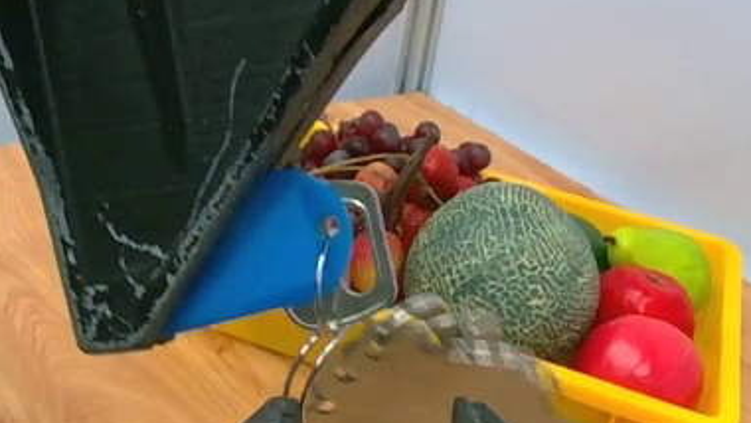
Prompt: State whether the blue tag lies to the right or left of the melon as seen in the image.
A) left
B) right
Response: A

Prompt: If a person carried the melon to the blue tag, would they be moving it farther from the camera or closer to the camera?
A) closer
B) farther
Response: A

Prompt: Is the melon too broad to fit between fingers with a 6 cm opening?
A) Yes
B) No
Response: A

